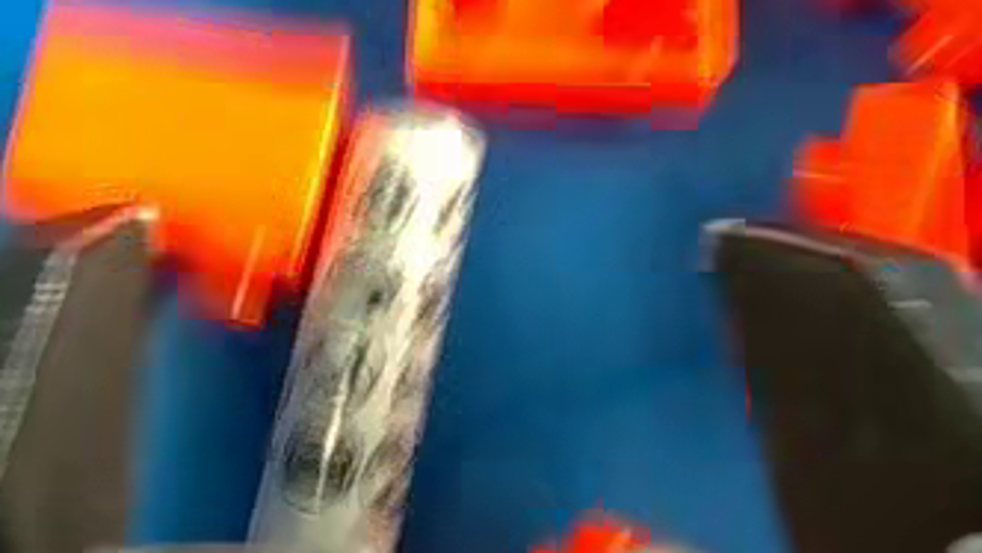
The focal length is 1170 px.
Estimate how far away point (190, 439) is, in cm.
12.0
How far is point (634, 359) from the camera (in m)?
0.122
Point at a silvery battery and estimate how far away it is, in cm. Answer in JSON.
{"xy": [344, 445], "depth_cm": 10.7}
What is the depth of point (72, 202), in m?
0.113
